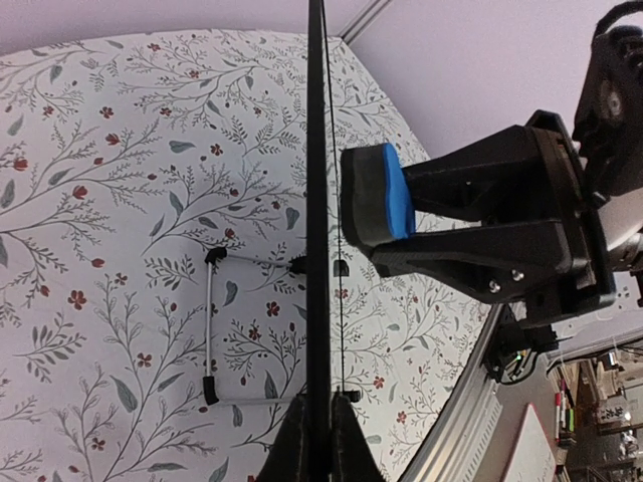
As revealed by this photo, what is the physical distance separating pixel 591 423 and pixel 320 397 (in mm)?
1126

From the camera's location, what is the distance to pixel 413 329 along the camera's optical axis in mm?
473

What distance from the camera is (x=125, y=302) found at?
0.268 meters

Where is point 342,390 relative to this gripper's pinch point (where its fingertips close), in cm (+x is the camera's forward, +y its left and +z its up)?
(26.8, -2.7, -12.2)

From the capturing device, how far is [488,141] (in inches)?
5.34

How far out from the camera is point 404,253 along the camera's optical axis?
0.134 meters

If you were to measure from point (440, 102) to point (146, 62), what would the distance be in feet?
2.014

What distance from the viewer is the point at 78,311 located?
0.785 ft

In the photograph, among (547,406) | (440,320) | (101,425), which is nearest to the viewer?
(101,425)

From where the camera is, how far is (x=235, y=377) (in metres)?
0.302

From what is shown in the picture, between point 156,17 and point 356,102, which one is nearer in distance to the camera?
point 156,17

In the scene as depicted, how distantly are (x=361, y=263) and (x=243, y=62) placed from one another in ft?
1.185

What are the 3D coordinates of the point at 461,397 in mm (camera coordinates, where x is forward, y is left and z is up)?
(479, -232, -260)

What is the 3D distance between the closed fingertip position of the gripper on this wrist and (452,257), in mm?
78

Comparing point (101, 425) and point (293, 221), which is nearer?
point (101, 425)

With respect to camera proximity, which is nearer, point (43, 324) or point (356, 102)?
point (43, 324)

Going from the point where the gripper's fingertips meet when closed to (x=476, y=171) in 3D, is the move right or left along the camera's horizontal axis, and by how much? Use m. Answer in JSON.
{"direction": "right", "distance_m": 0.069}

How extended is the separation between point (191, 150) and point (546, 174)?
14.07 inches

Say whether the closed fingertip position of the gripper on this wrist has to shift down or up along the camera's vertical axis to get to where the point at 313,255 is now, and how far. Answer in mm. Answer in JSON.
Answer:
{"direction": "up", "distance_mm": 47}

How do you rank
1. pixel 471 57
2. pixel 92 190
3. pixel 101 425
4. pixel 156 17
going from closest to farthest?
pixel 101 425
pixel 92 190
pixel 156 17
pixel 471 57

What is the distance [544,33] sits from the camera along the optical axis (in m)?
0.504

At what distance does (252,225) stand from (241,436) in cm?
22.6

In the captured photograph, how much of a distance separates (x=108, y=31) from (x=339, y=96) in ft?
1.371

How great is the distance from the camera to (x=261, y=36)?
1.801ft

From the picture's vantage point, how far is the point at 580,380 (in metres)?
0.902

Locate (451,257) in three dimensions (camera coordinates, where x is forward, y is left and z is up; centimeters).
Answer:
(13.0, -5.3, -0.8)

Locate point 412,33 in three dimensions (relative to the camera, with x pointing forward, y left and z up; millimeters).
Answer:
(682, -219, 471)
